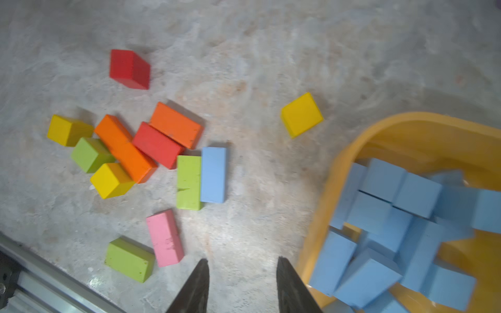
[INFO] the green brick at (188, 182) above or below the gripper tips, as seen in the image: above
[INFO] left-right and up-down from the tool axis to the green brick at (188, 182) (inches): left by 3, then down by 1
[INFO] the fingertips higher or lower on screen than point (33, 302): higher
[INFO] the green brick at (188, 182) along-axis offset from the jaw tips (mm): 115
